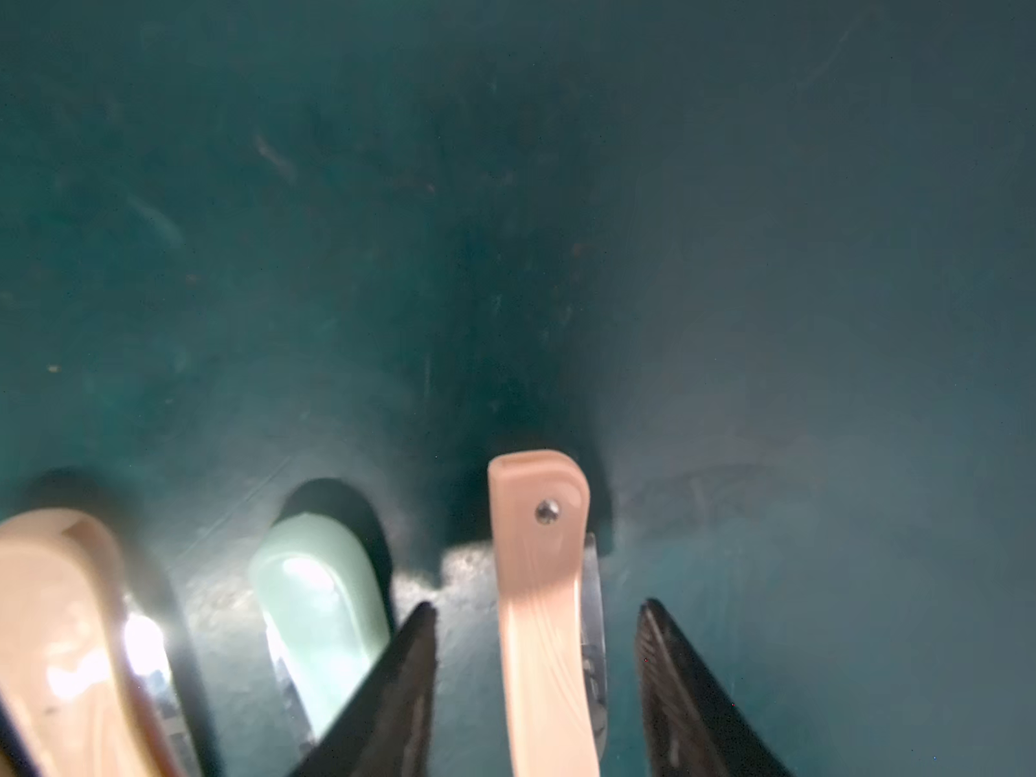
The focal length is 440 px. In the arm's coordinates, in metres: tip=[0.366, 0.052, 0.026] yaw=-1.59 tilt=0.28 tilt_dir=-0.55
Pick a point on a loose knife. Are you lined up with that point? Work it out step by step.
Loose knife: pixel (539, 512)
Where the gripper would land: (521, 633)
Offset right in the image: about 0.003 m
Offset up in the image: about 0.026 m
Image right, in the arm's axes = (cos(yaw), sin(yaw)) = (cos(-1.59), sin(-1.59)) = (-0.019, -1.000)
Image up, in the arm's axes = (-sin(yaw), cos(yaw)) = (1.000, -0.019)
Move = offset right * image right + offset up * image up = 0.003 * (-0.019, -1.000) + 0.026 * (1.000, -0.019) = (0.026, -0.003) m
Target = tip + move = (0.366, 0.052) + (0.026, -0.003) = (0.392, 0.049) m
Distance to move = sqrt(0.026^2 + (-0.003)^2) = 0.026 m
Lined up (within 0.02 m)? 0.026 >= 0.02, so no
